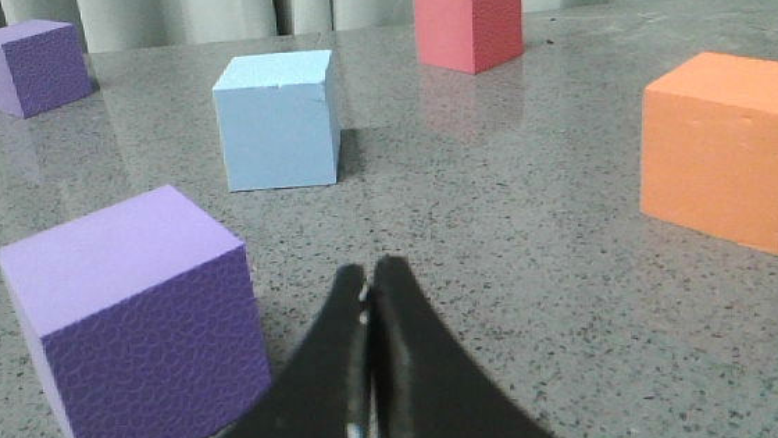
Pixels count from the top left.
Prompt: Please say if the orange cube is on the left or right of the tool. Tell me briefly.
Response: Hmm, right.

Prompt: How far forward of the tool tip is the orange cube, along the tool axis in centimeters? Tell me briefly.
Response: Still 16 centimeters.

